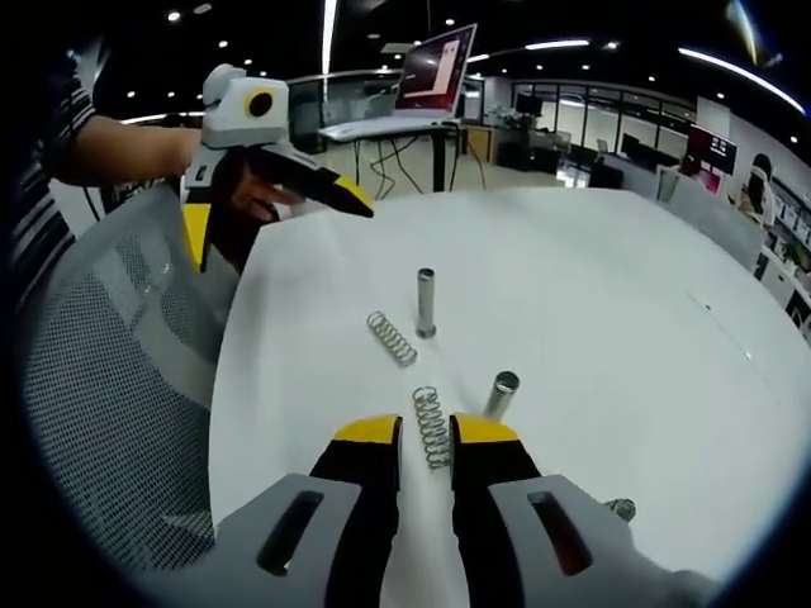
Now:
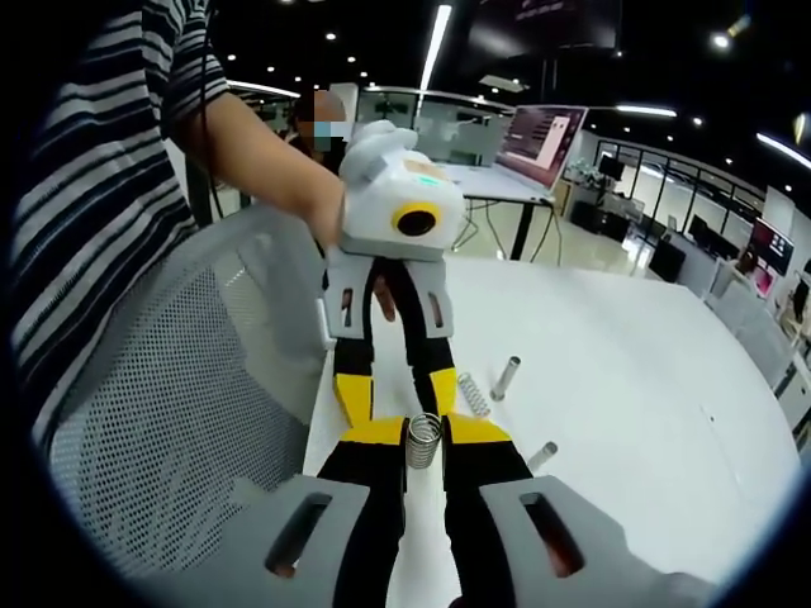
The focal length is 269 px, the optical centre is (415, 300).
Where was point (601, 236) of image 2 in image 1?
[532, 172]
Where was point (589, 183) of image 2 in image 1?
[510, 124]
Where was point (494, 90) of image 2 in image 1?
[397, 56]
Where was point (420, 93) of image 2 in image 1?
[323, 77]
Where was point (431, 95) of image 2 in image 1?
[335, 77]
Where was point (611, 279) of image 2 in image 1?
[545, 191]
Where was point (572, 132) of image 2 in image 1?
[463, 51]
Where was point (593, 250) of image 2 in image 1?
[527, 186]
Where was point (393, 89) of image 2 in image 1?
[296, 80]
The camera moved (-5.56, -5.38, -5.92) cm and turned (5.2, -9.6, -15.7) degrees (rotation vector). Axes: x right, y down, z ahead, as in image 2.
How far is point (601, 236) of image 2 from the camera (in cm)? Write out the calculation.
Same point in image 1: (532, 172)
Lens distortion: too large to triangulate
Depth by eye ≈ 406.1 cm
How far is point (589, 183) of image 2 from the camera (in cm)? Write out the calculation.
Same point in image 1: (510, 124)
Lens distortion: too large to triangulate
Depth by eye ≈ 385.9 cm
